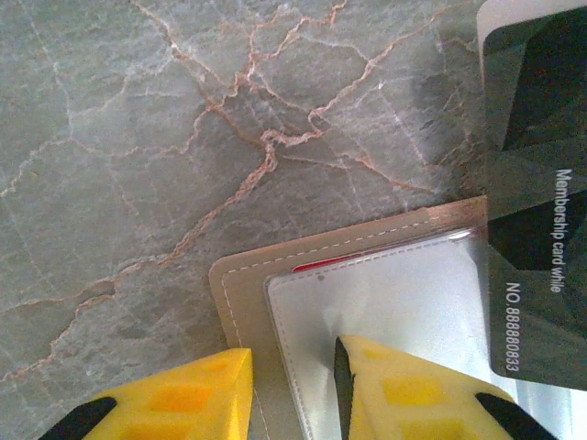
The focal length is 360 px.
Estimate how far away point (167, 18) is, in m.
0.079
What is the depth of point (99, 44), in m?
0.079
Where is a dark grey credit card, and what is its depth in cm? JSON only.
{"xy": [535, 60], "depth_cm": 7.1}
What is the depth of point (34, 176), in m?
0.085
